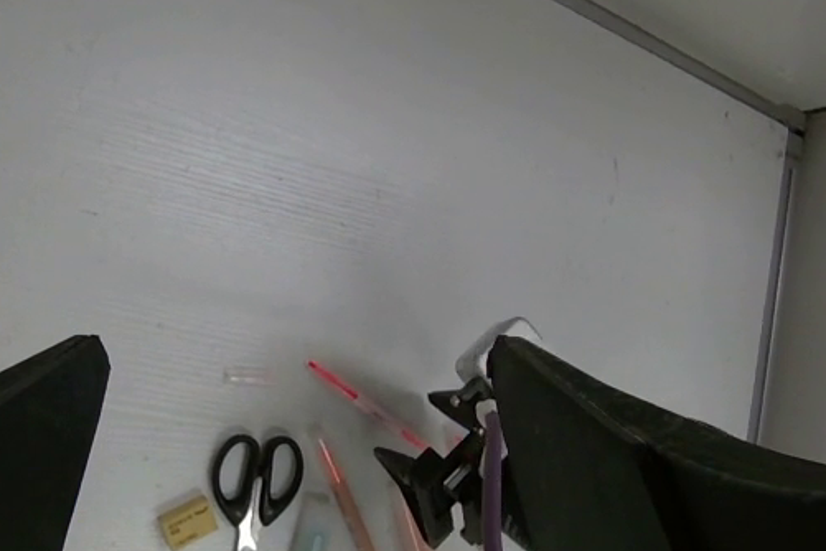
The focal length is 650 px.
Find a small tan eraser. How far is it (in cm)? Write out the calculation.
Location: (188, 523)
Edge pixels: (163, 535), (211, 510)
Apparent span = √((211 - 163)² + (535 - 510)²) = 54 px
Real span ≈ 3.3 cm
Distance from the camera = focal length × real span / apparent span = 650 × 3.3 / 54 = 39.7 cm
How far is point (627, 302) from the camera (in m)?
0.605
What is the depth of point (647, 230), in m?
0.615
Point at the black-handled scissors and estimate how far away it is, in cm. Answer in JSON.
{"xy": [254, 507], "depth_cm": 44.0}
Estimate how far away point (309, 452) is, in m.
0.460
